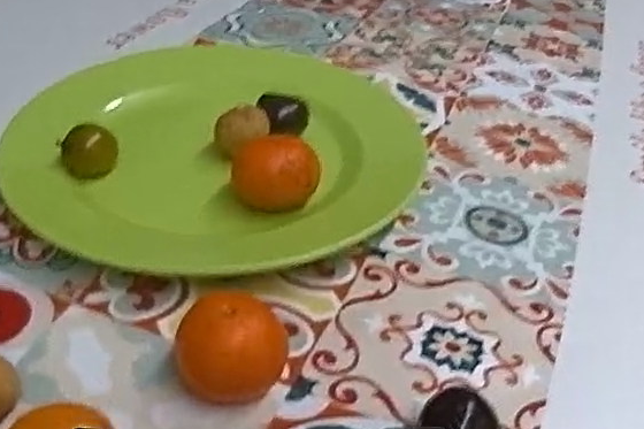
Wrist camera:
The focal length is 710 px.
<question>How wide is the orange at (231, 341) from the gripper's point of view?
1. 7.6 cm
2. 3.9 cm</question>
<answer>2.</answer>
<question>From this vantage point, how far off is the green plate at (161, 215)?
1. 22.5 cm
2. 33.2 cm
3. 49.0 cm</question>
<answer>2.</answer>
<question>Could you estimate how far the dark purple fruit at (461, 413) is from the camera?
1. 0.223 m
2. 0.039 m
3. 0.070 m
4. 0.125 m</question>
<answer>1.</answer>
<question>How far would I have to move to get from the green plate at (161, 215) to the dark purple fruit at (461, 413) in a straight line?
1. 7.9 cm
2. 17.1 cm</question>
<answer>2.</answer>
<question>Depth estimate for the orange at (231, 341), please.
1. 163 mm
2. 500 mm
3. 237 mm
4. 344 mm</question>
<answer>3.</answer>
